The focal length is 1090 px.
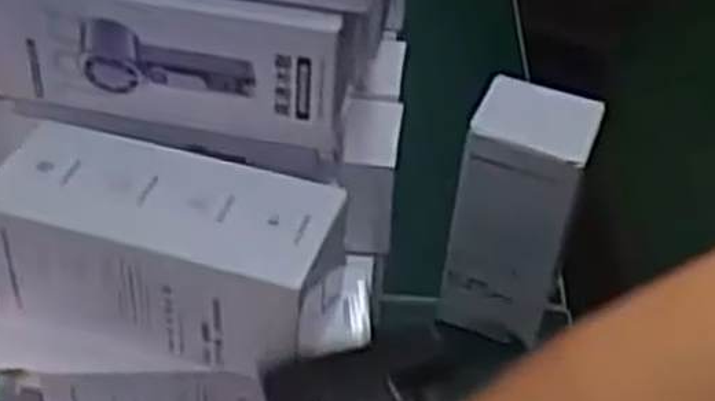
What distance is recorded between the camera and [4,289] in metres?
0.533

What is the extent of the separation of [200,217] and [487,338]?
0.302 m

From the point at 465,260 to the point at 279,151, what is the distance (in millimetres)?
199

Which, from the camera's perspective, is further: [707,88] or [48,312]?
[707,88]

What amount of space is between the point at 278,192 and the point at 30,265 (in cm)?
12.1

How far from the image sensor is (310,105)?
514 mm

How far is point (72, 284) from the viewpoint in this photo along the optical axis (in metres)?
0.517

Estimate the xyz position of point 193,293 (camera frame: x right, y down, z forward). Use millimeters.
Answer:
(-74, 42, 493)

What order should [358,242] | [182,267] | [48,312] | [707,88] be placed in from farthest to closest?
[707,88] > [358,242] > [48,312] > [182,267]

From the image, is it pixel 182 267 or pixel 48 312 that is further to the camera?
pixel 48 312

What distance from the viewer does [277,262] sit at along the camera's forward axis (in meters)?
0.481

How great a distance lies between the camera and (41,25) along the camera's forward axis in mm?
510

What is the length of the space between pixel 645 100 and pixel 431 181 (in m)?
0.941

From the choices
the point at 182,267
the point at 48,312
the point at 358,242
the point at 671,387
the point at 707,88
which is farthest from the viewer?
the point at 707,88

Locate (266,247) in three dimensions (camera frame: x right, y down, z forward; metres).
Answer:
(-0.041, 0.021, 0.487)

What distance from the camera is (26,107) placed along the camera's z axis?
1.773 ft

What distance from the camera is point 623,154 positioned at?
179.0 centimetres

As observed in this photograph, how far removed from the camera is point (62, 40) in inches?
20.18

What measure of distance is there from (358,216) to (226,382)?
0.161 meters

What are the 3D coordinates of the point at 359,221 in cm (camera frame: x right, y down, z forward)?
(0.1, 1.3, 66.0)

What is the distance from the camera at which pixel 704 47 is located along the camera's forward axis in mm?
1597

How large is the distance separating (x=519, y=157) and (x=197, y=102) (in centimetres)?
20.4

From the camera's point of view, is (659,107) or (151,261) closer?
(151,261)
